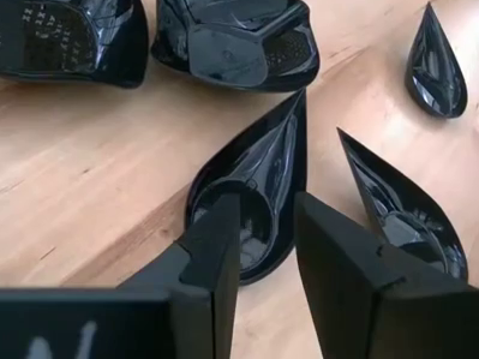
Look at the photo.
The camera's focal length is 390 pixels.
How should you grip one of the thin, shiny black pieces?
Gently, by its rim, without squeezing hard
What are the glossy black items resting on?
They are resting on a light wooden surface.
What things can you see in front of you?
Black glossy dishes, wooden table, gripper fingers
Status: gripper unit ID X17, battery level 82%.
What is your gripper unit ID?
X17
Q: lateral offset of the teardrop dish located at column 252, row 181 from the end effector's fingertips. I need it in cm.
left by 0.2 cm
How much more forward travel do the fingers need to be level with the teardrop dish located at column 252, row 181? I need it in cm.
approximately 5.7 cm
